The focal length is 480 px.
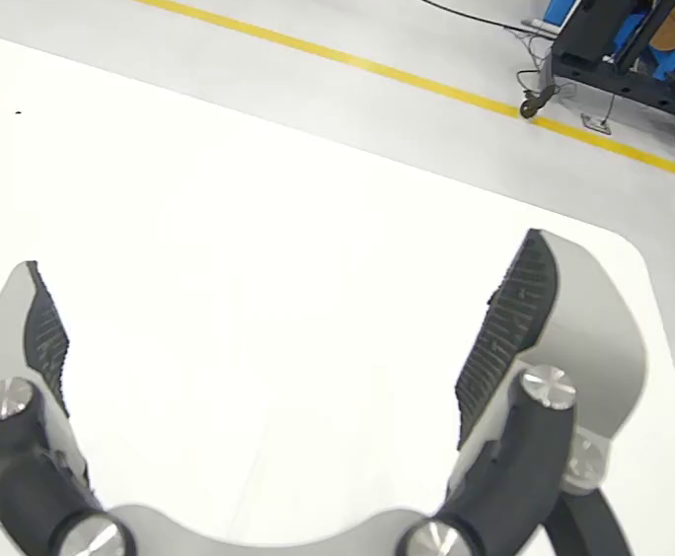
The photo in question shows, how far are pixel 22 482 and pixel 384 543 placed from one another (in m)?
0.052

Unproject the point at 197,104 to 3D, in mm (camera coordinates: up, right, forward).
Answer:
(167, -127, 430)

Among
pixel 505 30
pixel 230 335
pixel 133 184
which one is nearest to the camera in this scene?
pixel 230 335

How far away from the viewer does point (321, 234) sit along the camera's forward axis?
372 millimetres

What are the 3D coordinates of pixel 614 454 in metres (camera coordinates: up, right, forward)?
(-0.109, 0.172, 0.331)

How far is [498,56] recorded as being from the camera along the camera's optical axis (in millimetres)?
2326

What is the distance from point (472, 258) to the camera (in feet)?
1.307

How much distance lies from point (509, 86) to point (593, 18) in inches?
15.11

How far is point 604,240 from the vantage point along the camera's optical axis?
0.457m

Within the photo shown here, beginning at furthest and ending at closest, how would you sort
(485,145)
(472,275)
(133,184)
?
(485,145) → (472,275) → (133,184)

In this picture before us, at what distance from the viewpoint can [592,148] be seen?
1926 millimetres

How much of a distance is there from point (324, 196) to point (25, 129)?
0.862ft

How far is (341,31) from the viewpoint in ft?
7.015

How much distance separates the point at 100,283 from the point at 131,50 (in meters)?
1.760

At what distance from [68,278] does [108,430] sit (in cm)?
10.6

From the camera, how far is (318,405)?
293 millimetres

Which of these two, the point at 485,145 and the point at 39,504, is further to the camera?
the point at 485,145

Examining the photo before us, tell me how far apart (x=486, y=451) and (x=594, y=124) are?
7.640 ft

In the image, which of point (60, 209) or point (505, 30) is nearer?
point (60, 209)

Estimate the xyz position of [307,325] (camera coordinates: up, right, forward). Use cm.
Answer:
(-3.1, -1.7, 32.2)

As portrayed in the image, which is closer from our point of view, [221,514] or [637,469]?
[221,514]

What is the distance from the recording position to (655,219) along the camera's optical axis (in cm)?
171.3

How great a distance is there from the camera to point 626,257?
0.452m
